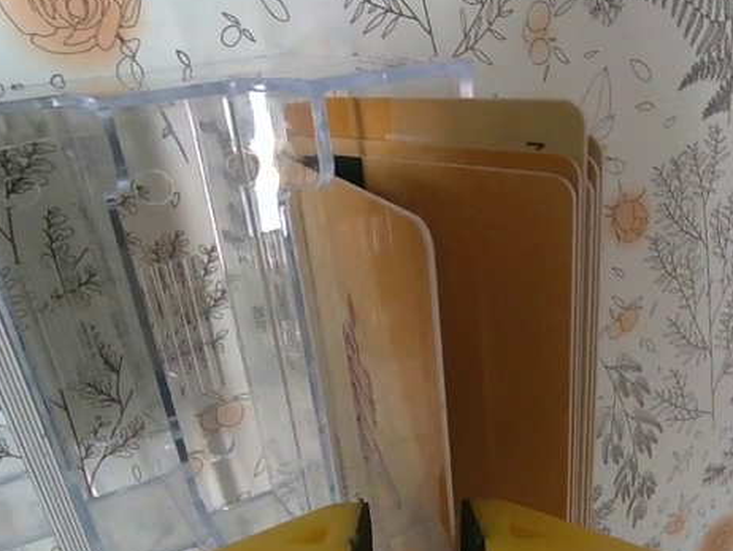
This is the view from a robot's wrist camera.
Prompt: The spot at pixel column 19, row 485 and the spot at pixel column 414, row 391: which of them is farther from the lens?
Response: The spot at pixel column 19, row 485.

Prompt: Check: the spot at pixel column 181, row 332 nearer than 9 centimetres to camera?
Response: No.

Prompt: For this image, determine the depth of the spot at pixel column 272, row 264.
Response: 18.7 centimetres.

